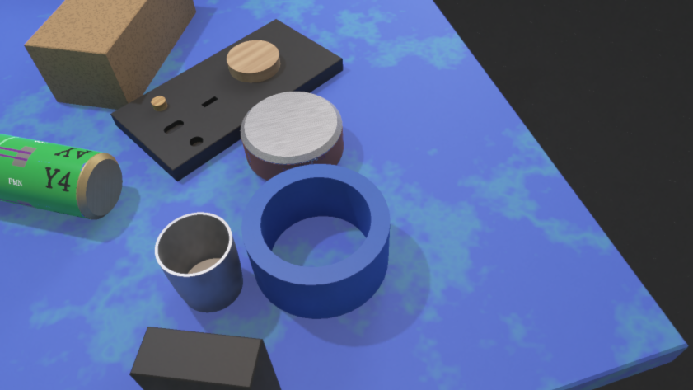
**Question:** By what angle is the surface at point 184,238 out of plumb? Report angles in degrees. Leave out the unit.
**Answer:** 2

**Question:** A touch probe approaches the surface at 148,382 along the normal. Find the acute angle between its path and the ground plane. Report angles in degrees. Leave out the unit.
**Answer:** 0

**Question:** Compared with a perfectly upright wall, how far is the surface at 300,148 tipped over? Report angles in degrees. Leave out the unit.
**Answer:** 90

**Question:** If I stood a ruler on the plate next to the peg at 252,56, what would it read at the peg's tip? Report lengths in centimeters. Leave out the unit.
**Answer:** 1

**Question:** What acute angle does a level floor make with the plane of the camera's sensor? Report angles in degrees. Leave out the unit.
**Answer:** 39

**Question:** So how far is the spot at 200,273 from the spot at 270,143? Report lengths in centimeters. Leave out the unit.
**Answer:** 14

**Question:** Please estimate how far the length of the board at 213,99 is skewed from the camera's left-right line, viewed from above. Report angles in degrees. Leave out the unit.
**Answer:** 45

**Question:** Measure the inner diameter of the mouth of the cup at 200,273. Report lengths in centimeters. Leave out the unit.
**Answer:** 5

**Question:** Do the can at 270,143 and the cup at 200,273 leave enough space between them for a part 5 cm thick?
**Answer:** yep

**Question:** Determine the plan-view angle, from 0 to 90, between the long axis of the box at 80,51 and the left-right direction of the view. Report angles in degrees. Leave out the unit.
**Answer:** 78

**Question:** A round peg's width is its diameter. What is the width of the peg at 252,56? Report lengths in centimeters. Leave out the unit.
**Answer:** 5

